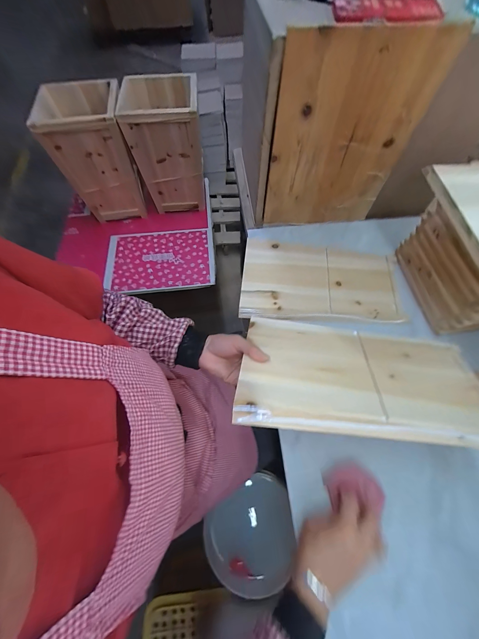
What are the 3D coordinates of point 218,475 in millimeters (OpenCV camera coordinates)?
(-45, 336, 534)

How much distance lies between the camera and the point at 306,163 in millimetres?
537

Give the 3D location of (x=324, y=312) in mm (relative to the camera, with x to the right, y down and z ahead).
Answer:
(191, -16, 553)

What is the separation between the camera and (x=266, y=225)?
0.687 metres

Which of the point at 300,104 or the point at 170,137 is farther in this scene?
the point at 170,137

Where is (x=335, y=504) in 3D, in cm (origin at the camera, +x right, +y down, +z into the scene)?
(14.5, 28.0, 37.5)

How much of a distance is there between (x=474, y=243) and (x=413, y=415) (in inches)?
10.09

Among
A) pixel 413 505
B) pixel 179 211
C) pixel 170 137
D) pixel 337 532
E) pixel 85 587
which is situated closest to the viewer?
pixel 85 587

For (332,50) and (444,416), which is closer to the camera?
(444,416)

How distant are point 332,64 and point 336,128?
3.93 inches

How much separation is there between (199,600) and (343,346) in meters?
0.769

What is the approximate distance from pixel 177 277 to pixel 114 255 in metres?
0.288

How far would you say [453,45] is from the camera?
38.4cm

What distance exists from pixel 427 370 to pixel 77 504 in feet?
1.536

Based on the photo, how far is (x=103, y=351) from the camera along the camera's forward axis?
0.241 metres

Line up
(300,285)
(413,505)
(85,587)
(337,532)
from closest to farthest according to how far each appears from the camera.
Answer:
(85,587) → (337,532) → (413,505) → (300,285)

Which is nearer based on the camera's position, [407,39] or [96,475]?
[96,475]

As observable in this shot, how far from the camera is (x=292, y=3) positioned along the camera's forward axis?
0.451 meters

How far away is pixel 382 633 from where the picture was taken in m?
0.349

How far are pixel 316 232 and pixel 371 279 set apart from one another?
0.638 feet

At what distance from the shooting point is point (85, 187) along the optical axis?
3.015 ft

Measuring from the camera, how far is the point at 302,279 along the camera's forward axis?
579mm

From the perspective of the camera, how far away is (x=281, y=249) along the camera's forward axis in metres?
0.628
